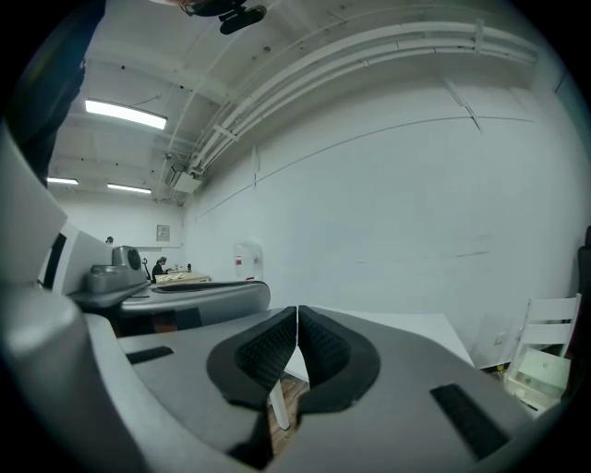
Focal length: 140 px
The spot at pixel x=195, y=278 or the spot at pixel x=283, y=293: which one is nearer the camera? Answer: The spot at pixel x=283, y=293.
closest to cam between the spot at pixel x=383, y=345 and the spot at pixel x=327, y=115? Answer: The spot at pixel x=383, y=345.
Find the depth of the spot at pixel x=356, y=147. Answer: 1038 mm.
